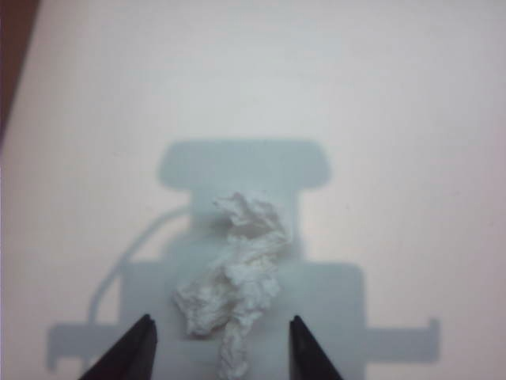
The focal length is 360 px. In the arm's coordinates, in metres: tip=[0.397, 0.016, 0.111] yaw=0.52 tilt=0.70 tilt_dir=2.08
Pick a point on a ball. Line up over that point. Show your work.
Ball: at (238, 273)
Spot straight below the gripper: (239, 291)
Gap right in the image ≈ 0.000 m
Gap up in the image ≈ 0.007 m
Image right, in the arm's axes = (cos(yaw), sin(yaw)) = (cos(0.52), sin(0.52)) = (0.868, 0.497)
Image up, in the arm's axes = (-sin(yaw), cos(yaw)) = (-0.497, 0.868)
Move = gap right × image right + gap up × image up = 0.000 × (0.868, 0.497) + 0.007 × (-0.497, 0.868) = (-0.003, 0.006) m
Target = tip + move = (0.397, 0.016) + (-0.003, 0.006) = (0.394, 0.022) m
Length of the move = √((-0.003)² + 0.006²) = 0.007 m
Lined up before moving (within 0.02 m)? 0.007 < 0.02, so yes
